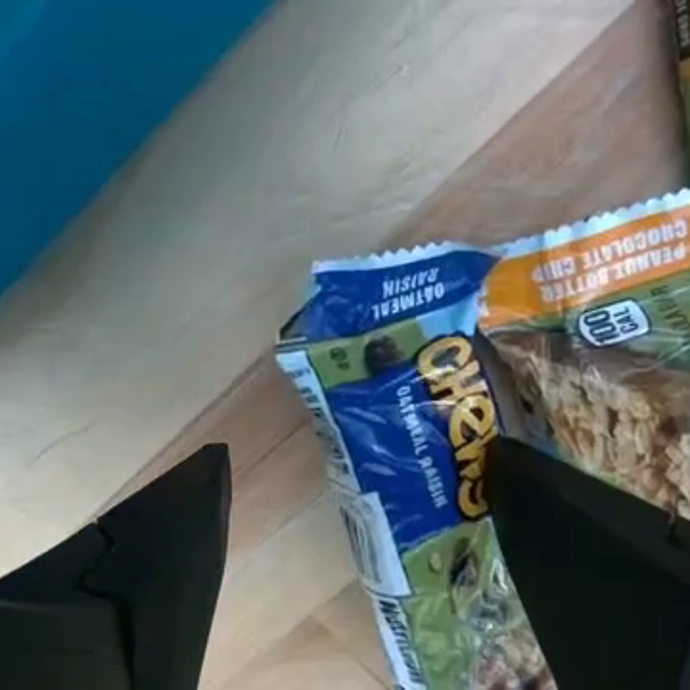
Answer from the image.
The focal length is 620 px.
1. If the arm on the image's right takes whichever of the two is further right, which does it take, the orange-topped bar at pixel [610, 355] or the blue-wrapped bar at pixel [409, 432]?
The orange-topped bar
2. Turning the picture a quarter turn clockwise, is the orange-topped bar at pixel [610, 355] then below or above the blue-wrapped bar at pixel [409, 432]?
Below
